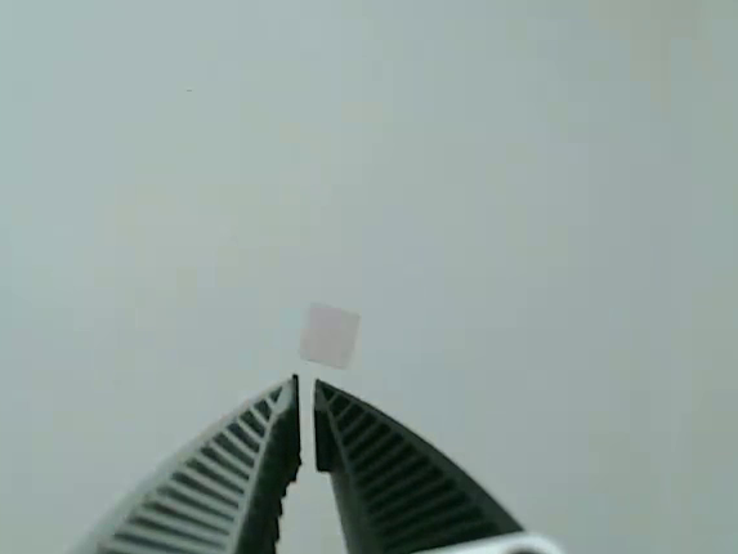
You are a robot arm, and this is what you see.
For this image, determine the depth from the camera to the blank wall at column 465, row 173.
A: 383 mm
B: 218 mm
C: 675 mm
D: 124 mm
C
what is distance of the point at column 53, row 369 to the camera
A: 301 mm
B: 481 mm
B
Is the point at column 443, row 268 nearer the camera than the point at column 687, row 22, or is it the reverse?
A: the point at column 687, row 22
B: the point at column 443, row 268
B
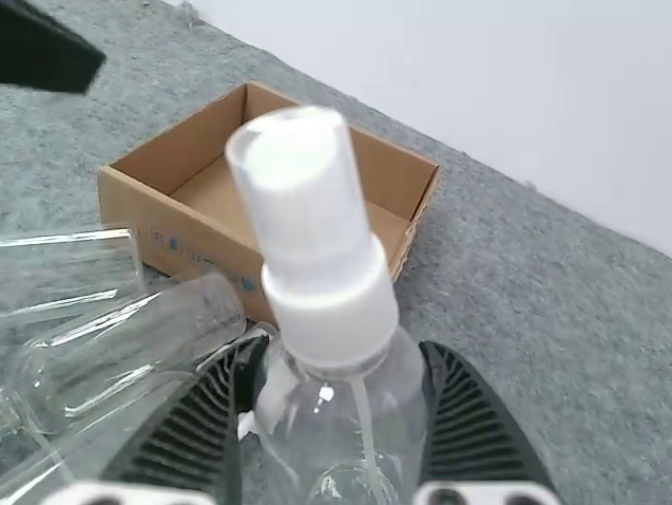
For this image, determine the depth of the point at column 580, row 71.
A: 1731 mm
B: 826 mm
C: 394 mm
C
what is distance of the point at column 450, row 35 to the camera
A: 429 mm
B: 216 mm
A
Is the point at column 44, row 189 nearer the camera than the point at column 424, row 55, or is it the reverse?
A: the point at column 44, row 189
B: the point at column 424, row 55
A
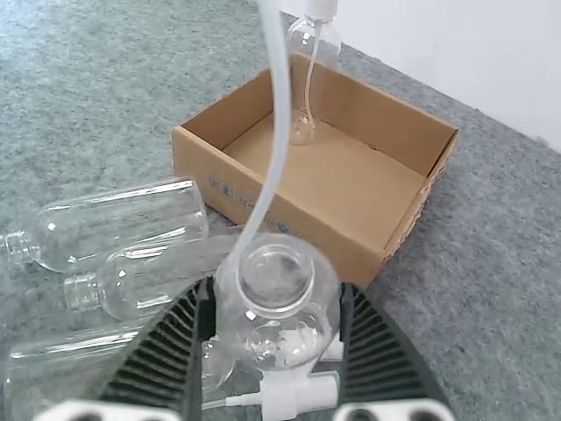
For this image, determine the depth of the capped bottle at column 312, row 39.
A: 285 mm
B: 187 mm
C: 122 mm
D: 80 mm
A
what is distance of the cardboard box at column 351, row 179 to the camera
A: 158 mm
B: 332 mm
B
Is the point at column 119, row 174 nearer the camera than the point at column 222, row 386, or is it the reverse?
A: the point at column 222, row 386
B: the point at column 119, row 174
A
